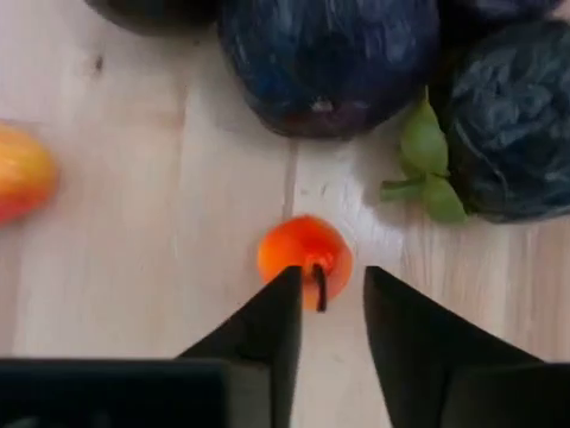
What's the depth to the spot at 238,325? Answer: 70mm
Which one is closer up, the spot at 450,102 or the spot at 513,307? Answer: The spot at 450,102
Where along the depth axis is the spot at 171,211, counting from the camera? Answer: 141mm
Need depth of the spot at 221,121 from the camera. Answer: 144mm
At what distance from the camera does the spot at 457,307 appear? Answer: 144mm
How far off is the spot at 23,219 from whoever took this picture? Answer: 138mm
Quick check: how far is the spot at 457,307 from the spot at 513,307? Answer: 23mm
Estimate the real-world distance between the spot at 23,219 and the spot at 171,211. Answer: 51mm
